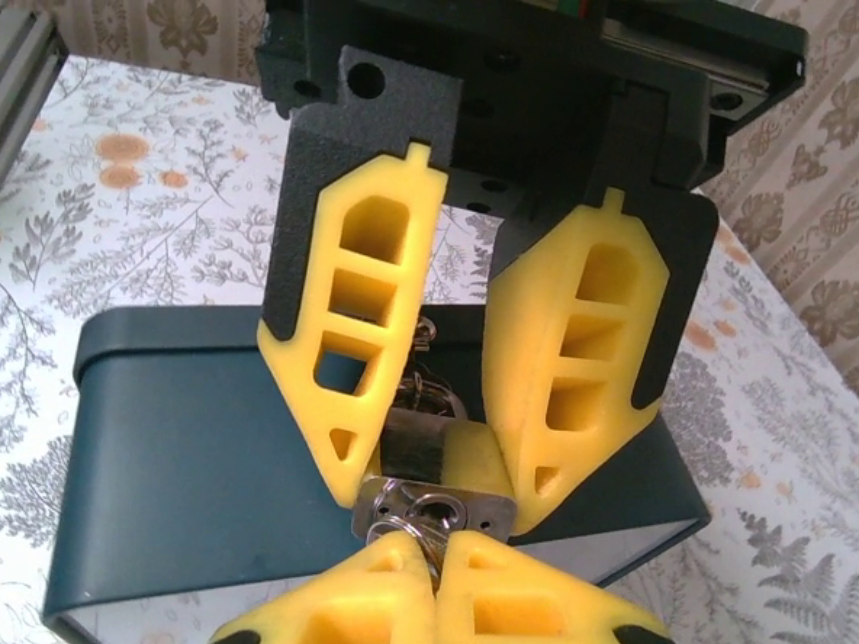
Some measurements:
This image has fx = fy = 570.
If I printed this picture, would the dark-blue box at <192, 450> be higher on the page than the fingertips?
Yes.

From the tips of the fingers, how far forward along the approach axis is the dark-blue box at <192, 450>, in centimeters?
Approximately 4.2 cm.

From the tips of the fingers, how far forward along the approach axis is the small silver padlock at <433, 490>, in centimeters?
Approximately 1.1 cm.

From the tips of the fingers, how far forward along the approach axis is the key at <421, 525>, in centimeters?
Approximately 0.7 cm.

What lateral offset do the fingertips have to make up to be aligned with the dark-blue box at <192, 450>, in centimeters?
Left: 5.7 cm.

